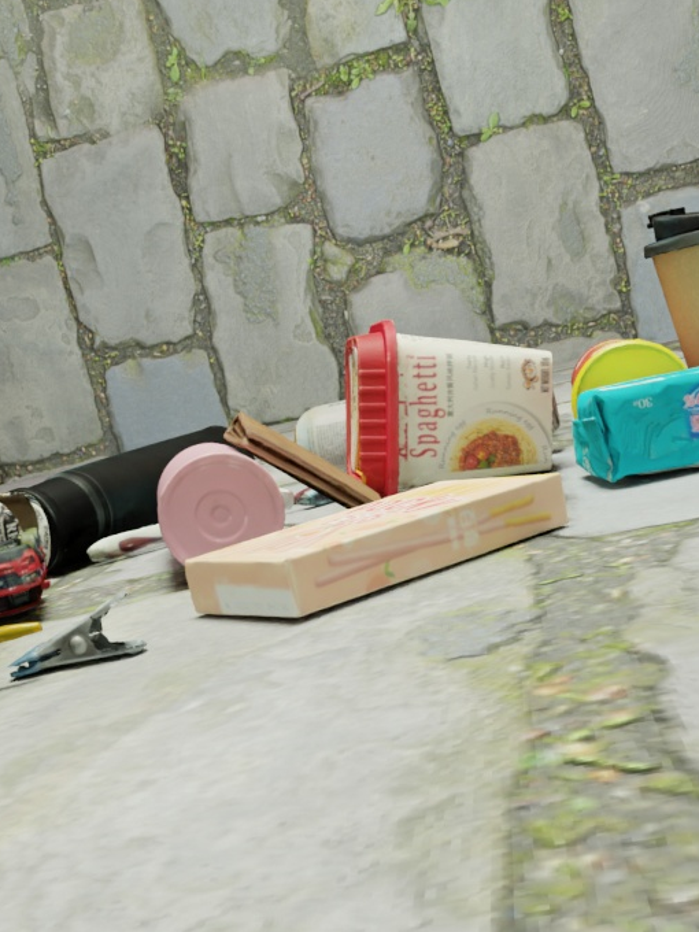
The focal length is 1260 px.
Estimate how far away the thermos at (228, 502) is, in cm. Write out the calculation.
Edges: (158, 524), (277, 484)
True size across the line of sight ≈ 7.3 cm
Size in pixels = sqrt((277 - 158)^2 + (524 - 484)^2) = 126 px
Depth = focal length * true size / size in pixels = 1260 * 7.3 / 126 = 73.0 cm
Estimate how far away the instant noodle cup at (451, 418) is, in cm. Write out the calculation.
Edges: (346, 408), (556, 408)
True size across the line of sight ≈ 13.6 cm
Size in pixels = 556 - 346 = 210 px
Depth = focal length * true size / size in pixels = 1260 * 13.6 / 210 = 81.6 cm
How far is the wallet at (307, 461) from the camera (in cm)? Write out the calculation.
Edges: (230, 425), (370, 502)
True size across the line of sight ≈ 9.1 cm
Size in pixels = sqrt((370 - 230)^2 + (502 - 425)^2) = 160 px
Depth = focal length * true size / size in pixels = 1260 * 9.1 / 160 = 71.7 cm
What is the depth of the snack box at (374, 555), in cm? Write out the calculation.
Edges: (192, 603), (563, 490)
True size across the line of sight ≈ 17.3 cm
Size in pixels = sqrt((563 - 192)^2 + (603 - 490)^2) = 388 px
Depth = focal length * true size / size in pixels = 1260 * 17.3 / 388 = 56.2 cm
